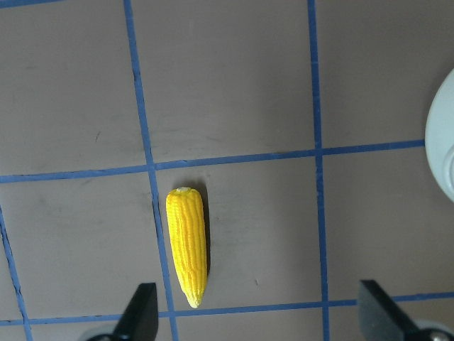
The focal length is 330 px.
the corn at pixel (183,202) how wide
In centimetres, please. 4.6 cm
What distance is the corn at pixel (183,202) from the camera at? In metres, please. 0.435 m
